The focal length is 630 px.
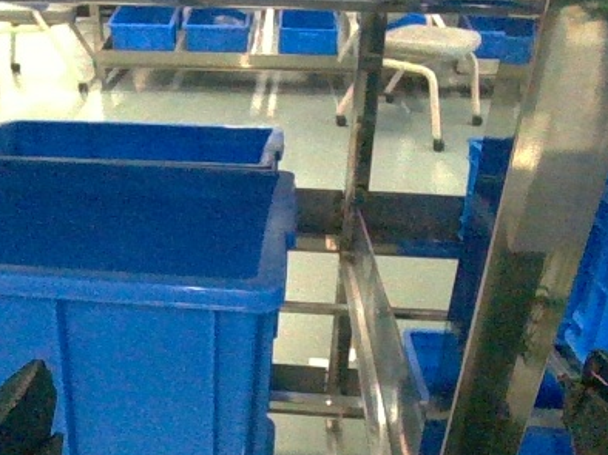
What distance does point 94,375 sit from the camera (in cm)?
39.1

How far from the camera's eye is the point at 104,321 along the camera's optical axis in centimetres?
37.5

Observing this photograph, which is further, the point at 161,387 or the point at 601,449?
the point at 161,387

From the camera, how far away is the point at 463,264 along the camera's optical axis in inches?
11.75

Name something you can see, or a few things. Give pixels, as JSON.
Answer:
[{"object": "steel shelf", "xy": [528, 259]}]

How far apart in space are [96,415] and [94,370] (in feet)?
0.118

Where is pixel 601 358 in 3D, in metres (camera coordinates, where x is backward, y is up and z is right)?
(-0.102, -0.021, 0.047)

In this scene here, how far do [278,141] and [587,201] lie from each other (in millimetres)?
718

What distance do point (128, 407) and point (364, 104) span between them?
694mm

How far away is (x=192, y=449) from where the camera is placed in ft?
1.341

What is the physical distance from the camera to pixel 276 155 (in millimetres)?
854

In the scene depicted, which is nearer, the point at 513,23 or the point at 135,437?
the point at 513,23

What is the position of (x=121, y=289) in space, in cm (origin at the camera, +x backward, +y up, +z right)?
(-35.7, -3.6, -10.7)

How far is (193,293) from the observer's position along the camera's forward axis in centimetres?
35.6

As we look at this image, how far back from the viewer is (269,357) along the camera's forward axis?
16.06 inches

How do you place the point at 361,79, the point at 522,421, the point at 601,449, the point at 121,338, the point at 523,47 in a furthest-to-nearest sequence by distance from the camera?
1. the point at 361,79
2. the point at 121,338
3. the point at 522,421
4. the point at 523,47
5. the point at 601,449

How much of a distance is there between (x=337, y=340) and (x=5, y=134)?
0.682m

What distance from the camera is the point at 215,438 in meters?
0.405
